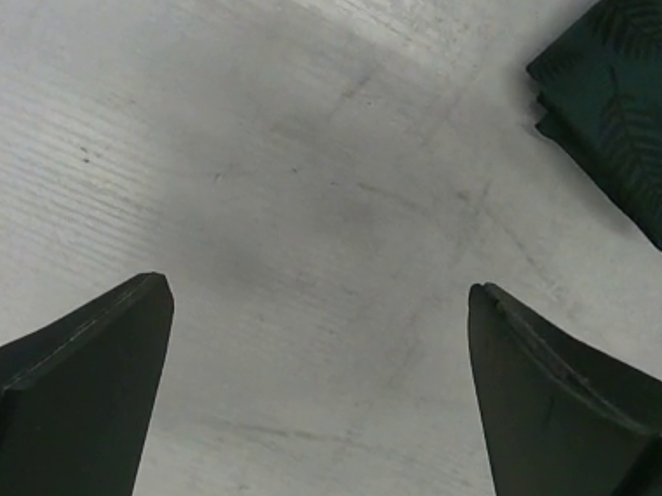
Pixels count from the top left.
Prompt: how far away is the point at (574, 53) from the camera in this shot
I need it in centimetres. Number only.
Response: 19.5

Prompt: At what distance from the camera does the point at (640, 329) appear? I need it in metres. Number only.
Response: 0.237

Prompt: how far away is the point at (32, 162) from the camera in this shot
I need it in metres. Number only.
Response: 0.197

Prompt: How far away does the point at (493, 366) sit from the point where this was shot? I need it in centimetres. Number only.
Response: 12.6

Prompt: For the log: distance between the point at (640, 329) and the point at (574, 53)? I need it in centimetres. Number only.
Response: 10.2

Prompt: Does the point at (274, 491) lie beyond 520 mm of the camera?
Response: no

